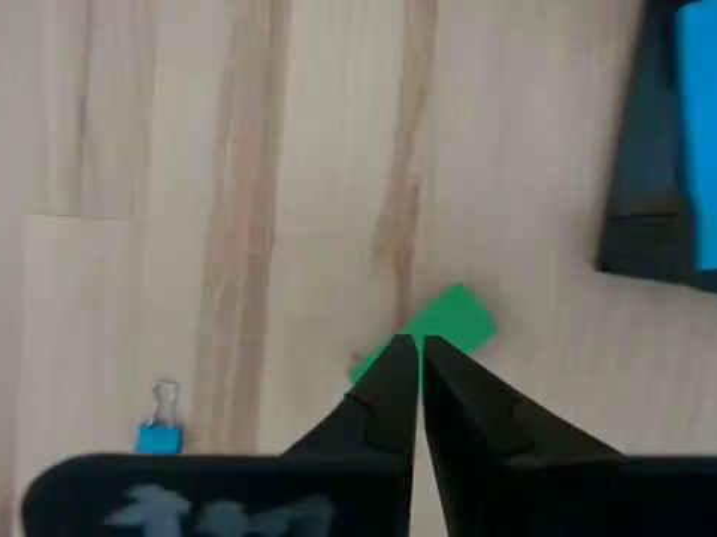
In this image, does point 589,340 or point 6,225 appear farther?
point 6,225

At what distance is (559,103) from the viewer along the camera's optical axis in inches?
5.91

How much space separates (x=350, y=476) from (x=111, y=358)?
168 mm

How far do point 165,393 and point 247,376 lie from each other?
0.03 metres

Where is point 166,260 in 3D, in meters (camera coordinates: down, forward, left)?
(-0.003, 0.171, 0.067)

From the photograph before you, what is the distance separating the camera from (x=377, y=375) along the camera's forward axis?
82mm

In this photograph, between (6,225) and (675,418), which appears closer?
(675,418)

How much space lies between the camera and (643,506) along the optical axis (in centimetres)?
3.4

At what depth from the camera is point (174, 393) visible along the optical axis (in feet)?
0.57

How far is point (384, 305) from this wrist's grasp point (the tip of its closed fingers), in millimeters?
53

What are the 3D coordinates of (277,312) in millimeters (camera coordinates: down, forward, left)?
(15, 166, 28)

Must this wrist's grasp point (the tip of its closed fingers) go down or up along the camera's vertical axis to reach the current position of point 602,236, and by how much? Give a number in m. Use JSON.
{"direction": "up", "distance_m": 0.029}

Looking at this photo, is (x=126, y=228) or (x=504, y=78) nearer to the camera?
(x=504, y=78)

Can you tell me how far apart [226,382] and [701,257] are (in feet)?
0.51

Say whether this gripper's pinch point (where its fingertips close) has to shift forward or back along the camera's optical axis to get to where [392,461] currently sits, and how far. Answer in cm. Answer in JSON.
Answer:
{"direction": "back", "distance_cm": 7.4}

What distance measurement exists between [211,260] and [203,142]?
41 millimetres

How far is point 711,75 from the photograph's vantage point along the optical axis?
0.14 metres

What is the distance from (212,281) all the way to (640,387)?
14.6cm

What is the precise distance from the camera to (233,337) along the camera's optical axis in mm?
169

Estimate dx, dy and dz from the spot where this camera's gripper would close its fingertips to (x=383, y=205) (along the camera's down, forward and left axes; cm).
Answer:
(-4.0, 5.1, 0.5)

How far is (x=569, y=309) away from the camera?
0.502ft

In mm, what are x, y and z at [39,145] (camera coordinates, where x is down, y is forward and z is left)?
(-44, 176, 115)

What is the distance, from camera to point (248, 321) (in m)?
0.17

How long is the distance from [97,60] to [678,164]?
0.19 m

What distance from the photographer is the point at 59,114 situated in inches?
6.84
